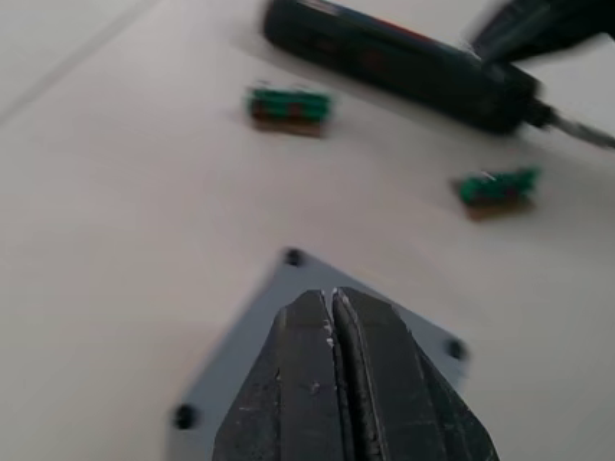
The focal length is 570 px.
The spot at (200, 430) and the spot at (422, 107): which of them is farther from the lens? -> The spot at (422, 107) is more distant.
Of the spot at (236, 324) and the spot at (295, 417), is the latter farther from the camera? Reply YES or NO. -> NO
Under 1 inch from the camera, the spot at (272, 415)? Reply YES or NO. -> NO
